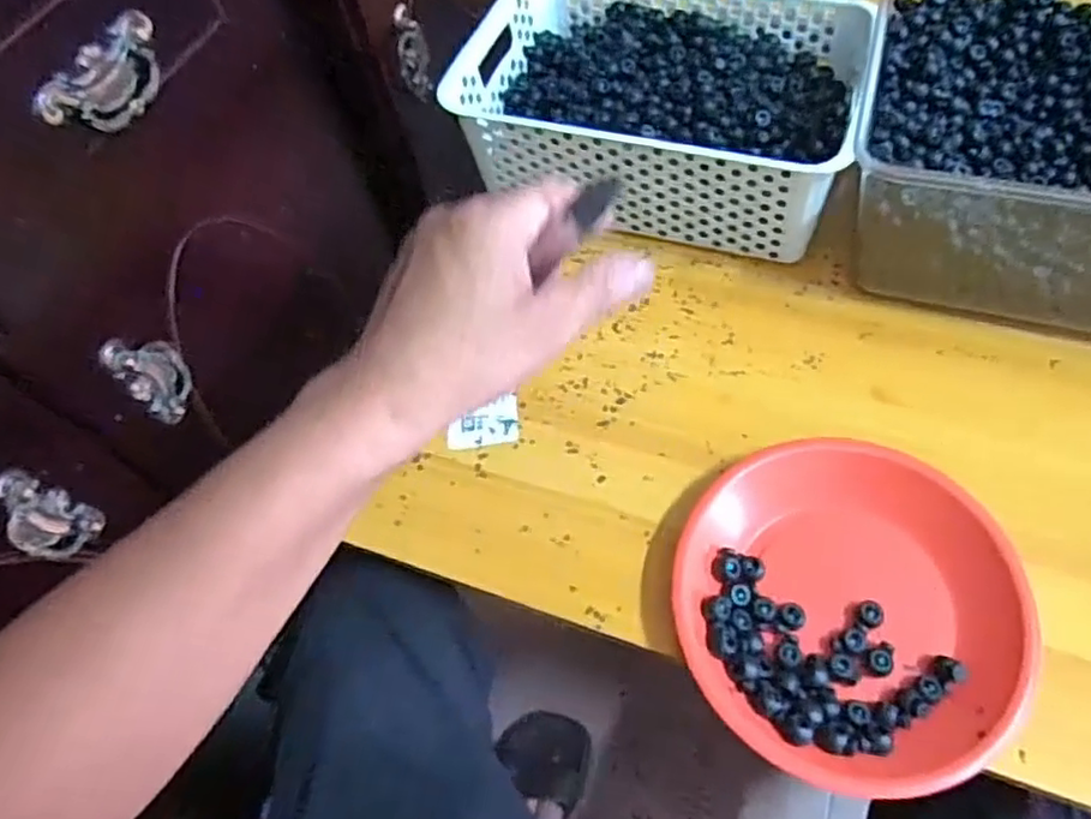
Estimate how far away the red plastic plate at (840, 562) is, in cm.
43.3
